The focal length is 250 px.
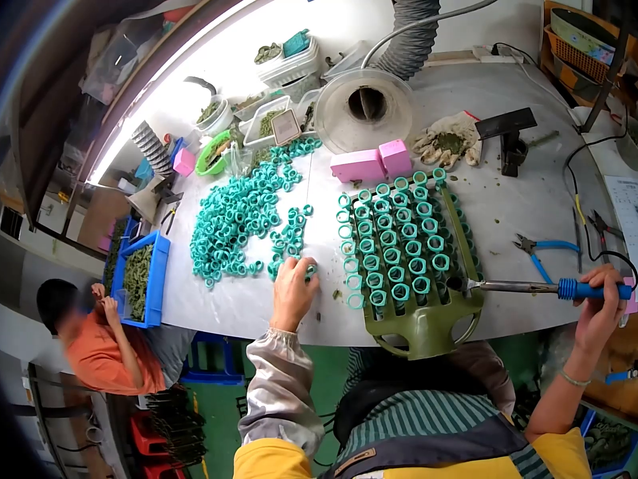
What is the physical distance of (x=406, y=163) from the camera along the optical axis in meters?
0.479

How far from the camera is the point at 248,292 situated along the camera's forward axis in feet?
1.947

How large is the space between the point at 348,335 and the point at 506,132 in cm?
53.5

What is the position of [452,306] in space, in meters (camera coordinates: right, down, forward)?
(0.205, 0.103, 0.329)

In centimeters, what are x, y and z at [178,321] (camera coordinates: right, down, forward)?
(-48.5, 26.5, 69.8)

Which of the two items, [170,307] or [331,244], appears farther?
[170,307]

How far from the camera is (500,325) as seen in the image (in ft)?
1.038

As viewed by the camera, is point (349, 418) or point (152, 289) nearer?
point (349, 418)

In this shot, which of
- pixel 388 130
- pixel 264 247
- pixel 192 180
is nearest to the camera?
pixel 388 130

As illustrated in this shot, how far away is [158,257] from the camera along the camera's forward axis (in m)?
0.796

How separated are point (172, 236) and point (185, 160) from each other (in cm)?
34.7

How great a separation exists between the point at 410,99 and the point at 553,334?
968mm

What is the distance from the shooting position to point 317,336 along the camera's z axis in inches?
18.71

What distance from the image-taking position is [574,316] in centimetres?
23.9

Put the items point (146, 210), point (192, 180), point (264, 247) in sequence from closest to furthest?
point (264, 247)
point (146, 210)
point (192, 180)

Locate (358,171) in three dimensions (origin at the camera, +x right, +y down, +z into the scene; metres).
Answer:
(0.090, -0.159, 0.558)

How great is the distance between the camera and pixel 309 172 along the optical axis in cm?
64.5

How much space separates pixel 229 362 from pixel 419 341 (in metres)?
1.238

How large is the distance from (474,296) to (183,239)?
91.0 centimetres

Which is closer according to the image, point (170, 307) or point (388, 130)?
point (388, 130)

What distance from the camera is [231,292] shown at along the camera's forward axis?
0.623 metres

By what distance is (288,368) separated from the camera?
361mm

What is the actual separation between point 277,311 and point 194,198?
0.717 meters
